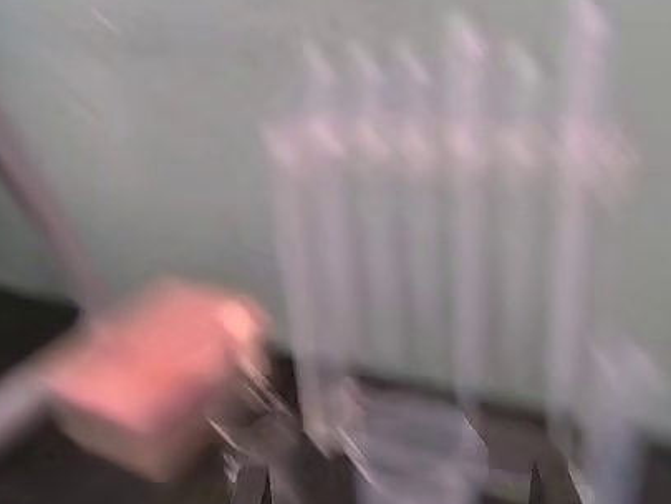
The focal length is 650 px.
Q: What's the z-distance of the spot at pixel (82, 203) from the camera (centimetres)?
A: Around 92.6 centimetres.
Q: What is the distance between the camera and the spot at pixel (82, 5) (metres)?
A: Around 0.764 metres.
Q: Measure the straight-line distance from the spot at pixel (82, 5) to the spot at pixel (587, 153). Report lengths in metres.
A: Around 0.681 metres.
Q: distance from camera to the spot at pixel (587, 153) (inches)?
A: Around 10.5 inches.
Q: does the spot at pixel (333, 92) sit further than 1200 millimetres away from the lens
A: No.
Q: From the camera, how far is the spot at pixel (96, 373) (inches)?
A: Around 14.7 inches.
